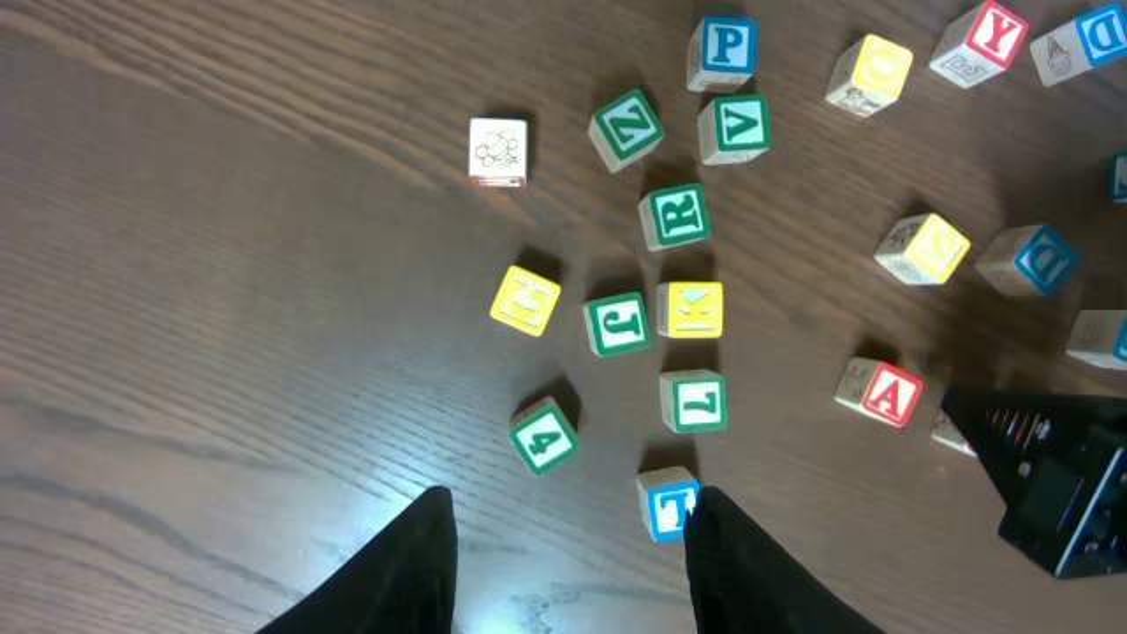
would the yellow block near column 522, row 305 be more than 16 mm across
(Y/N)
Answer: Y
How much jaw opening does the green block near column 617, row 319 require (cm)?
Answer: approx. 3.2 cm
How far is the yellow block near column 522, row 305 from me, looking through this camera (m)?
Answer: approx. 0.306 m
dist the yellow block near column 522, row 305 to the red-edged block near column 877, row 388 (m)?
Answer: approx. 0.205 m
